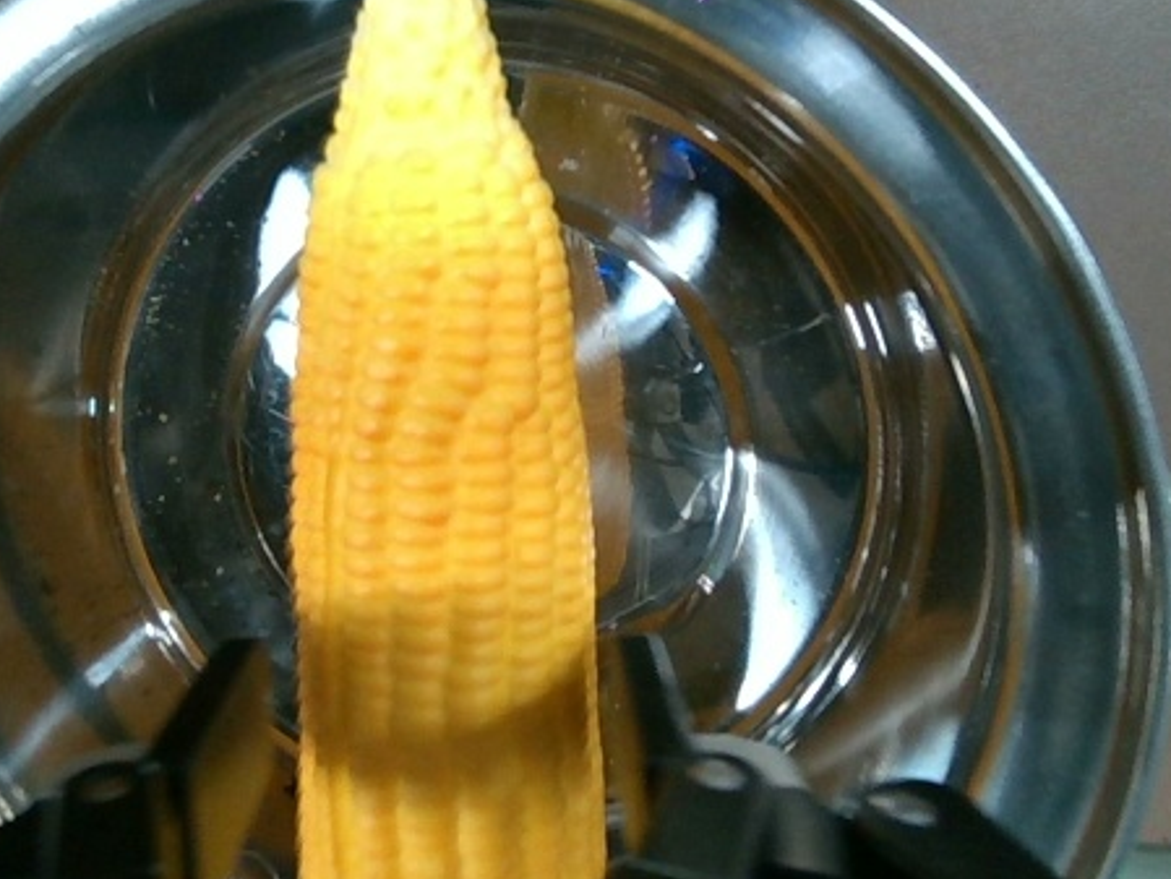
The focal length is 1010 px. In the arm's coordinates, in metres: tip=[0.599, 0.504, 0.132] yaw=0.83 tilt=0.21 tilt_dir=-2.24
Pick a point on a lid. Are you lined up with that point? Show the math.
Lid: at (22, 353)
Spot straight below the gripper: (440, 679)
Offset right in the image ≈ -0.098 m
Offset up in the image ≈ 0.046 m
Image right, in the arm's axes = (cos(yaw), sin(yaw)) = (cos(0.83), sin(0.83)) = (0.675, 0.738)
Image up, in the arm's axes = (-sin(yaw), cos(yaw)) = (-0.738, 0.675)
Move = offset right × image right + offset up × image up = -0.098 × (0.675, 0.738) + 0.046 × (-0.738, 0.675) = (-0.100, -0.041) m
Target = tip + move = (0.599, 0.504) + (-0.100, -0.041) = (0.499, 0.463) m
Distance to move = √((-0.100)² + (-0.041)²) = 0.108 m
Lined up (within 0.02 m)? 0.108 ≥ 0.02, so no
